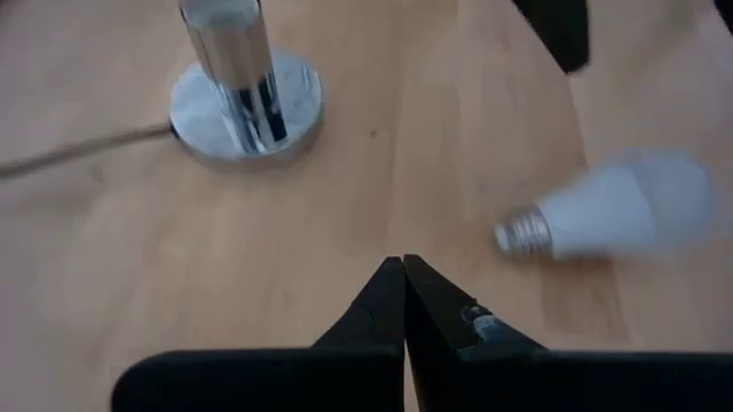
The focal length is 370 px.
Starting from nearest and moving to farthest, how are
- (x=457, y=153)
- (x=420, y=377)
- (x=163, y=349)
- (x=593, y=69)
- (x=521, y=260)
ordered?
(x=420, y=377)
(x=163, y=349)
(x=521, y=260)
(x=457, y=153)
(x=593, y=69)

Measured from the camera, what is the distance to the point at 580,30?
0.404 ft

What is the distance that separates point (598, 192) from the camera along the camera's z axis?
0.620 ft

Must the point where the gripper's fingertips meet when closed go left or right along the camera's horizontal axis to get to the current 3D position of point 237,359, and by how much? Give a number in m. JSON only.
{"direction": "left", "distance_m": 0.023}

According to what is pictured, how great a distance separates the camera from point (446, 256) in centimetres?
20.9

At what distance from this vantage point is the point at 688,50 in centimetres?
31.4

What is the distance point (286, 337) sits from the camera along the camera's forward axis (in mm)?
184

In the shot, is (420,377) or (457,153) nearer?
(420,377)

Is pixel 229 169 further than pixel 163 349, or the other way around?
pixel 229 169

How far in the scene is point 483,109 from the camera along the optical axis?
267 mm

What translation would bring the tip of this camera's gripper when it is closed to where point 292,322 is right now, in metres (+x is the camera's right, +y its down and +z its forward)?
(-0.049, 0.038, 0.078)

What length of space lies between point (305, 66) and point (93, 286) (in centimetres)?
18.4

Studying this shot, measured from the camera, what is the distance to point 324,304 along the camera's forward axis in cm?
19.2

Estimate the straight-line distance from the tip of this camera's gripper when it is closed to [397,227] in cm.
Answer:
10.8

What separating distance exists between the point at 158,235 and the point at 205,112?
81 millimetres

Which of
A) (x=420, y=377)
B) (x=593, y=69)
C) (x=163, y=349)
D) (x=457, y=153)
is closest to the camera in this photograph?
(x=420, y=377)

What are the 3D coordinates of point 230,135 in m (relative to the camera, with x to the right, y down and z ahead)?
(-0.085, -0.046, 0.227)

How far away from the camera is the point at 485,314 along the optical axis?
0.07m

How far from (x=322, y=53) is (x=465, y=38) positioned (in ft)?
0.39

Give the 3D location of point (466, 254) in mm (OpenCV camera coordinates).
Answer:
(55, 25, 210)

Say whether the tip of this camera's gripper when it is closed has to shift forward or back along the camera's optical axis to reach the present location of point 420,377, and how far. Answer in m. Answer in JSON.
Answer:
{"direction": "back", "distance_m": 0.029}

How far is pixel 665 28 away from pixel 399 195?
0.31 m

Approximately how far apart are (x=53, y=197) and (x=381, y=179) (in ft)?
0.64

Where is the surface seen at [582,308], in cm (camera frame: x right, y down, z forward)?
(11.4, 5.3, 19.7)

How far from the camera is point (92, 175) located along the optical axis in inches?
8.86

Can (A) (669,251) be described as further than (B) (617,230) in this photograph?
Yes

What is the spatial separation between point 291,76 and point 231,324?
6.48 inches
